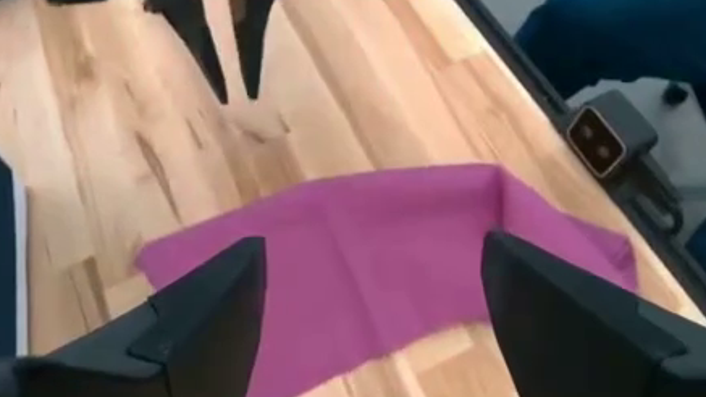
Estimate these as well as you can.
[request] What's the distance to the towel near (x=372, y=271) from the camera position?
[reply] The depth of the towel near (x=372, y=271) is 370mm.
[request] Let me know the depth of the point at (x=522, y=120).
[reply] The image puts the point at (x=522, y=120) at a depth of 418mm.
[request] What's the depth of the point at (x=566, y=218) in this frame?
[reply] Seen from the camera, the point at (x=566, y=218) lies at a depth of 350mm.
